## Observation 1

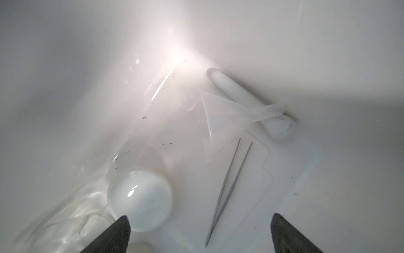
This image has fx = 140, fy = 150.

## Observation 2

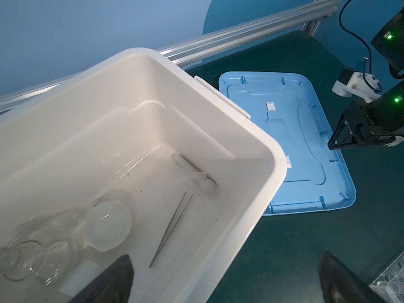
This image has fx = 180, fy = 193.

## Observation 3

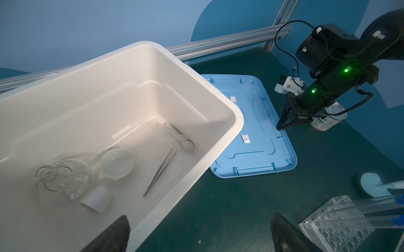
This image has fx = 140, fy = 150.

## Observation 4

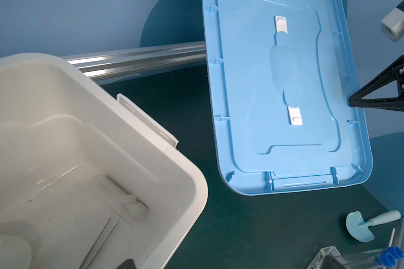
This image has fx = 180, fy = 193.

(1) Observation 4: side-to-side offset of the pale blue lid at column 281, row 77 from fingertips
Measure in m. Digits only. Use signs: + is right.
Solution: 0.083
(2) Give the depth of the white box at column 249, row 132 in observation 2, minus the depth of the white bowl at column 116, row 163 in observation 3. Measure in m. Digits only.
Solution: -0.113
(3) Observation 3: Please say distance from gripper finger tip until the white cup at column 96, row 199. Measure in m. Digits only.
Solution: 0.251
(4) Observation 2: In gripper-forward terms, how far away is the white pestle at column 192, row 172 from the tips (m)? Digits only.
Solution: 0.219
